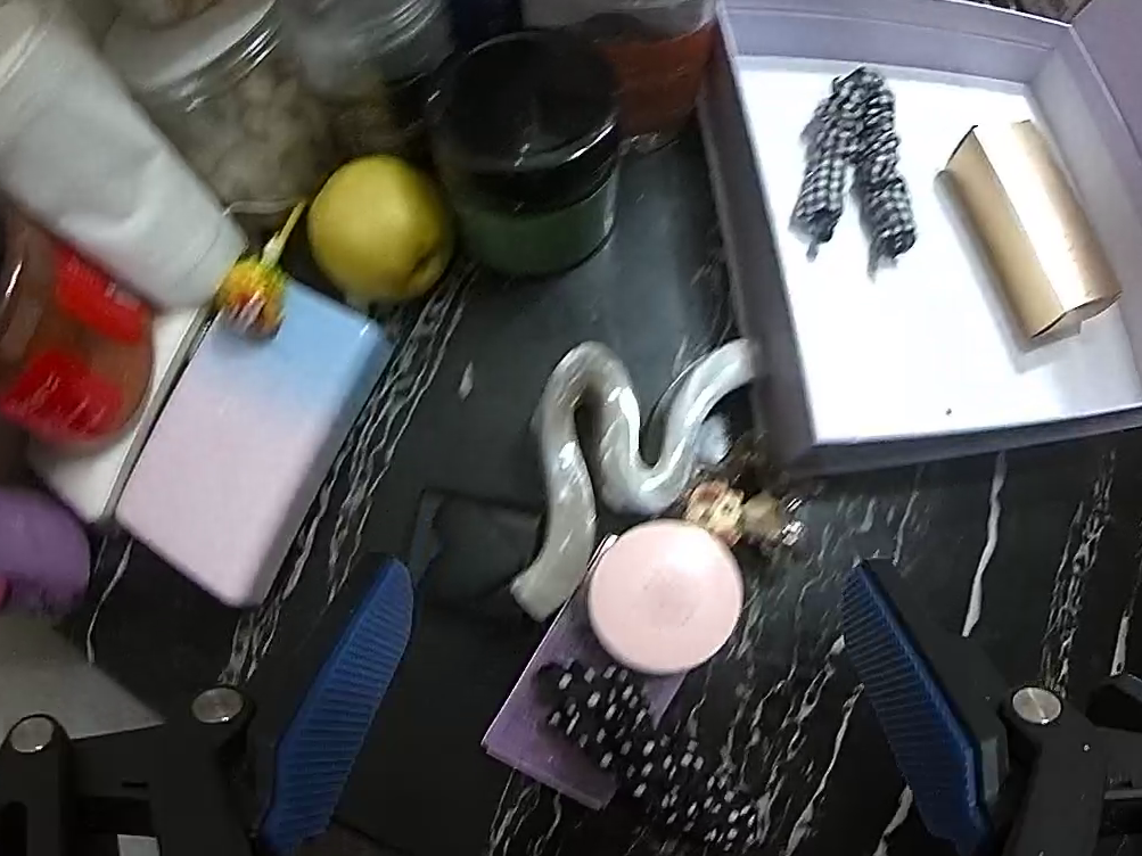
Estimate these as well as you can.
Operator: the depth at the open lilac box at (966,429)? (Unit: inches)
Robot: 8.8 inches
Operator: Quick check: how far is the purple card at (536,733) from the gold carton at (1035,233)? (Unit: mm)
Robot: 291 millimeters
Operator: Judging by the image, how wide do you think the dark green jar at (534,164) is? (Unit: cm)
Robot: 6.4 centimeters
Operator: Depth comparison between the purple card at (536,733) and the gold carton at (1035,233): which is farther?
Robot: the gold carton
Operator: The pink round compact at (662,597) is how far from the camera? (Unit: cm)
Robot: 21.7 centimeters
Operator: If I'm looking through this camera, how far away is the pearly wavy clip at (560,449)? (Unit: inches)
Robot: 9.1 inches
